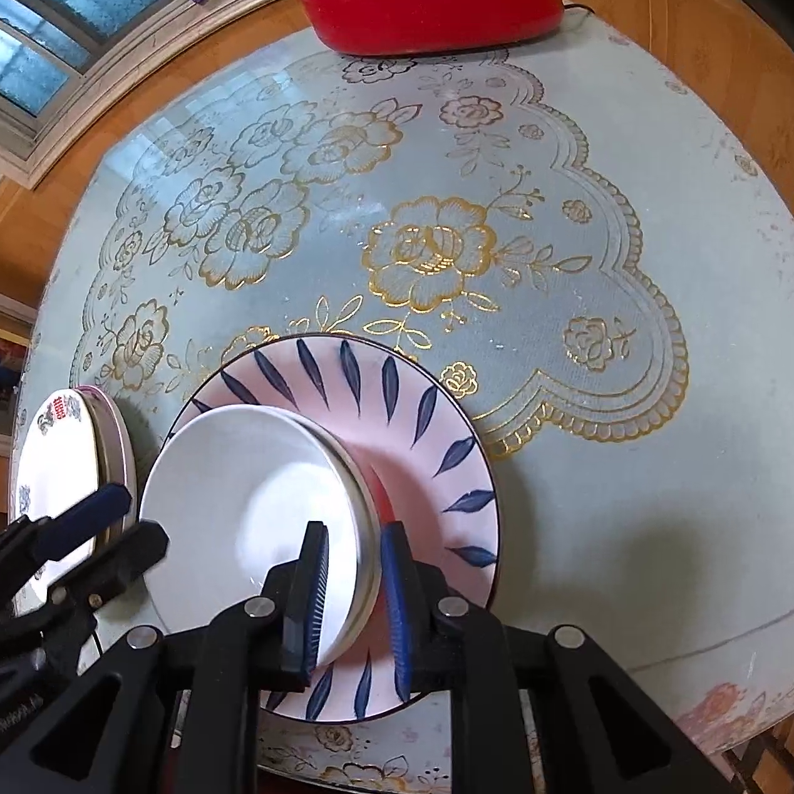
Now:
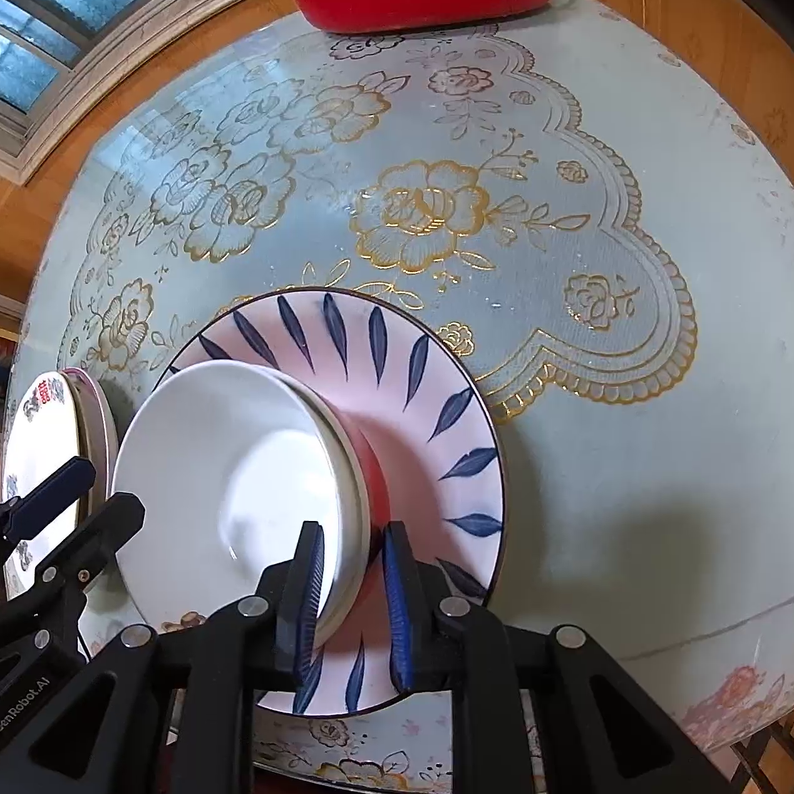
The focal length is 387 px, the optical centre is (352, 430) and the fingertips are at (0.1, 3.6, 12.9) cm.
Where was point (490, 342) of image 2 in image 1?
[493, 382]
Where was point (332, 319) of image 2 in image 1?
[348, 363]
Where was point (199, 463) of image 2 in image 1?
[220, 494]
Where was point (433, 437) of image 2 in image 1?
[438, 474]
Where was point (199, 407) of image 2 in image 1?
[222, 445]
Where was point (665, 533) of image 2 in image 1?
[653, 561]
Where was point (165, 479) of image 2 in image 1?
[188, 509]
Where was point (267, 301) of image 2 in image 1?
[287, 343]
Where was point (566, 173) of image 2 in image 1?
[571, 213]
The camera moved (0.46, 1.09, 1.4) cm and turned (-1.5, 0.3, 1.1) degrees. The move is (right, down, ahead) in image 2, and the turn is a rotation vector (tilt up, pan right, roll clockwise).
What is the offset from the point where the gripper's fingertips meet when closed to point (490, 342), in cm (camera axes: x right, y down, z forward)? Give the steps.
In image 1: (493, 382)
Lens distortion: too large to triangulate
Estimated depth ≈ 16.6 cm
Right of the camera ≈ 6.4 cm
Down from the camera ≈ -4.0 cm
From the fingertips = (right, down, depth) - fingertips = (6.4, -4.0, 16.6) - (0.1, 3.6, 12.9) = (6.3, -7.6, 3.7) cm
Between the fingers? no
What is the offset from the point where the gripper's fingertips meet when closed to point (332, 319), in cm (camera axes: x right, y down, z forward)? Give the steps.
In image 1: (348, 363)
Lens distortion: too large to triangulate
Estimated depth ≈ 14.5 cm
Right of the camera = (x - centre x) · depth / focal length = (332 - 352) · 14.5 / 387 = -0.7 cm
Down from the camera = (y - centre y) · depth / focal length = (319 - 430) · 14.5 / 387 = -4.2 cm
From the fingertips = (right, down, depth) - fingertips = (-0.7, -4.2, 14.5) - (0.1, 3.6, 12.9) = (-0.8, -7.8, 1.6) cm
Between the fingers? no
